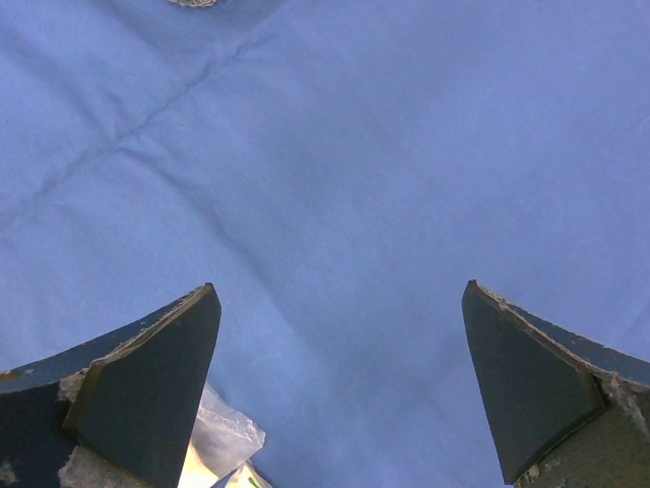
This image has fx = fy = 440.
Euclidean distance the point at column 181, row 435 to the point at column 628, row 297 (m) = 0.32
foreground pick, the point at column 66, row 300 vs the point at column 181, row 435 = point at column 181, row 435
sensor-to-point at column 188, row 390 distance (m) = 0.12
the point at column 628, row 297 camera depth (m) = 0.31
